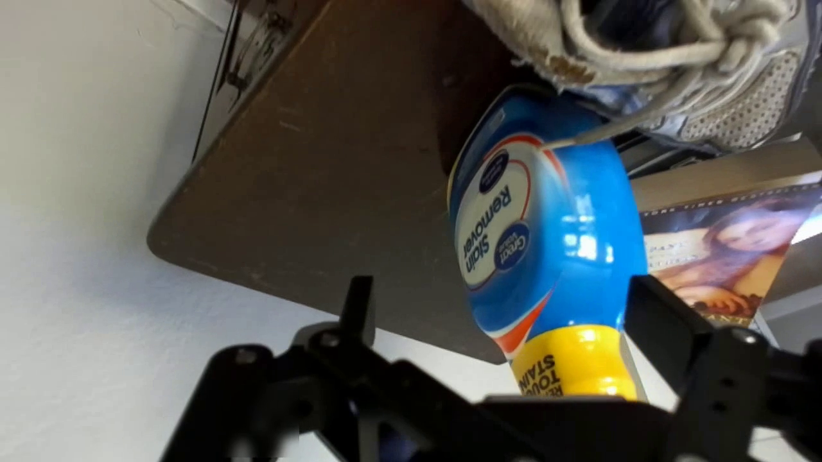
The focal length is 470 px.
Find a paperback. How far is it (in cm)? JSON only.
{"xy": [738, 251], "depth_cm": 35.0}
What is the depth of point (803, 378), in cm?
10.9
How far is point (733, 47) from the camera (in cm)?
15.0
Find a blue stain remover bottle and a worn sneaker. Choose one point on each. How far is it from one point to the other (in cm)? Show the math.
Blue stain remover bottle: at (558, 238), depth ≈ 21.5 cm
Worn sneaker: at (674, 70), depth ≈ 16.4 cm
Gap across the image ≈ 6.4 cm
Depth gap = 21.5 - 16.4 = 5.1 cm
Distance = sqrt(gap across the image^2 + depth gap^2) = sqrt(6.4^2 + 5.1^2) = 8.2 cm
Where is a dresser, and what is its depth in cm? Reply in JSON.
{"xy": [307, 199], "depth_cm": 35.4}
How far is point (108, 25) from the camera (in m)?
0.793
